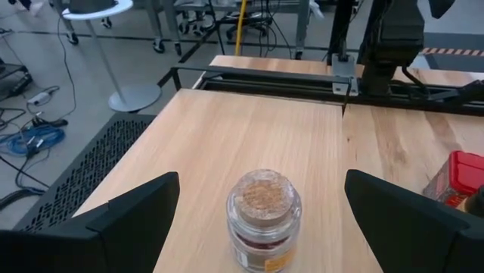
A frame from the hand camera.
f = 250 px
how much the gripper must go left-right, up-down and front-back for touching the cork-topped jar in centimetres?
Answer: 0.0 cm left, then 1.5 cm down, then 0.1 cm back.
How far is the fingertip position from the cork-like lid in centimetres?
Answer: 1.4 cm.
